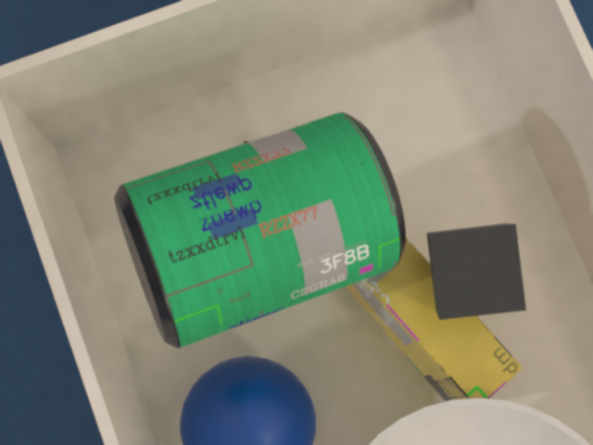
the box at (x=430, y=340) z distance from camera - 47.0 centimeters
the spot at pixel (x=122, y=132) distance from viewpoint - 56.6 centimeters
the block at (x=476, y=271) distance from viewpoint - 43.3 centimeters
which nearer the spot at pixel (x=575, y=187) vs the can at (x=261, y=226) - The can at (x=261, y=226)
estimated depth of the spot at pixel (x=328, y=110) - 56.8 centimeters
